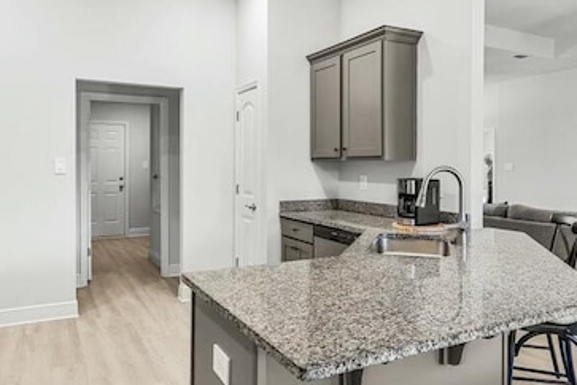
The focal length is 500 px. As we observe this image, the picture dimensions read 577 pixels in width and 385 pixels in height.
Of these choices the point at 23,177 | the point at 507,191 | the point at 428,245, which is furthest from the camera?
the point at 507,191

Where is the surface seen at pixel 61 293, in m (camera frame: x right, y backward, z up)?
(-1.90, -4.24, -0.84)

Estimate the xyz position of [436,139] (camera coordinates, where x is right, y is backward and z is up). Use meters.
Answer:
(1.05, -3.53, 0.38)

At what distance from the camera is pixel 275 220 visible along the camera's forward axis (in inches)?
171

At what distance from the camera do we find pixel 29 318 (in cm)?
411

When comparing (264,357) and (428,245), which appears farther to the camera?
(428,245)

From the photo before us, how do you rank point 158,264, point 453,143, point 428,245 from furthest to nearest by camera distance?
point 158,264
point 453,143
point 428,245

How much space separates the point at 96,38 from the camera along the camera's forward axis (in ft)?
14.1

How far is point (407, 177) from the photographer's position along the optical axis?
3.80 meters

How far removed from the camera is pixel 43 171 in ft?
13.6

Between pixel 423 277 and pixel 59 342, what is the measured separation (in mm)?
2941

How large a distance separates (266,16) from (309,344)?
3.71 metres

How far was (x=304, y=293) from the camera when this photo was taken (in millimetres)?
1502

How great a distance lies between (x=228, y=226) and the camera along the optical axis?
5.01 m

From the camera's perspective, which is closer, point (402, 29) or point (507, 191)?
point (402, 29)

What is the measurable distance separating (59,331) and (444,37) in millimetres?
3581

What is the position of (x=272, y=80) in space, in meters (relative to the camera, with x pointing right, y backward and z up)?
(-0.14, -4.29, 0.98)

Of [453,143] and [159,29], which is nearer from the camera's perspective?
[453,143]

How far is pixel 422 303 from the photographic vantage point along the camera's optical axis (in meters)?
1.40

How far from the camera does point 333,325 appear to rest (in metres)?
1.21

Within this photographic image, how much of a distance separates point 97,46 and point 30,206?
146cm

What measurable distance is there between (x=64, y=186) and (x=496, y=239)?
11.1 ft

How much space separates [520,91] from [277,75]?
596cm
